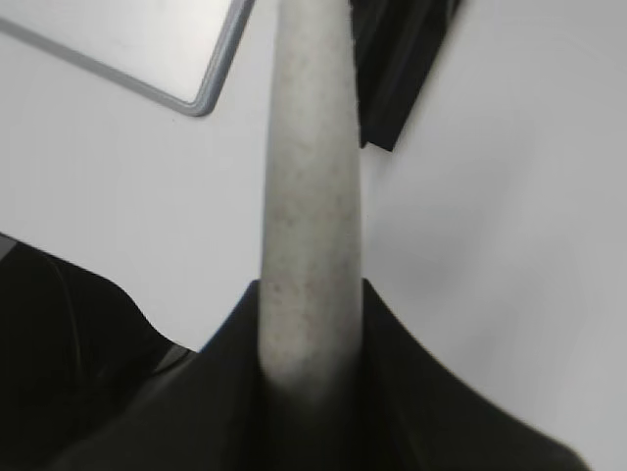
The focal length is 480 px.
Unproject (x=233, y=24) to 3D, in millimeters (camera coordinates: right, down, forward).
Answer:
(-48, -113, 282)

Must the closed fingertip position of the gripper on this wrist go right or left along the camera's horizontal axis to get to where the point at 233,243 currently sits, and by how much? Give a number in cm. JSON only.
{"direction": "left", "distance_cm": 5.4}

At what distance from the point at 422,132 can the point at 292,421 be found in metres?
0.24

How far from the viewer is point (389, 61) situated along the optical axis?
0.28 meters

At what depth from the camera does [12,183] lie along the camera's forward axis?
0.32 m

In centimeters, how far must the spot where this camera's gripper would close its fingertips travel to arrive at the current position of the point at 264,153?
19.9

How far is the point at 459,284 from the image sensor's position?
1.059 ft

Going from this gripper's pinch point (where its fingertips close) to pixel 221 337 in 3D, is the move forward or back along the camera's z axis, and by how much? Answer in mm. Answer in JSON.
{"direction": "back", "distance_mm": 31}

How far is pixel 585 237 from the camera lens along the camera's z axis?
1.024ft

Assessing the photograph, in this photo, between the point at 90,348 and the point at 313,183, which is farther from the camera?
the point at 90,348

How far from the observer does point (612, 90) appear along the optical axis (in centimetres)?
29.0

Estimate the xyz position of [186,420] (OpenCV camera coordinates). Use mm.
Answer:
(-17, 27, 65)

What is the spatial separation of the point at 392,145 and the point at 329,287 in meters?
0.23

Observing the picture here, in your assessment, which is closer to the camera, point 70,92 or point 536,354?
point 70,92

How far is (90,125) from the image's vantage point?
304 millimetres

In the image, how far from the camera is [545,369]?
0.34 meters

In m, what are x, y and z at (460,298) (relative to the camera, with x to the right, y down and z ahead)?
(0.098, 0.055, 0.325)

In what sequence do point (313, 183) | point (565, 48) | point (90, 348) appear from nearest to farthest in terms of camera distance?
point (313, 183)
point (565, 48)
point (90, 348)

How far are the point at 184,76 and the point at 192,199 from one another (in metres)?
0.08

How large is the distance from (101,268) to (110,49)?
142mm

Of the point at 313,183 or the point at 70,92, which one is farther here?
the point at 70,92

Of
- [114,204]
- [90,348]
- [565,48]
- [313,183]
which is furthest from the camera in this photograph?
[90,348]

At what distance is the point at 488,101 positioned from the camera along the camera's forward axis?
0.964 ft

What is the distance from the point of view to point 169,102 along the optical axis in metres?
0.29

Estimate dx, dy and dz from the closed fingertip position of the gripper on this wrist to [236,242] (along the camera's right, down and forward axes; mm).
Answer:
(-52, -9, 200)

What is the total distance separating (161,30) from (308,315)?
0.835ft

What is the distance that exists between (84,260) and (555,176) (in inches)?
12.29
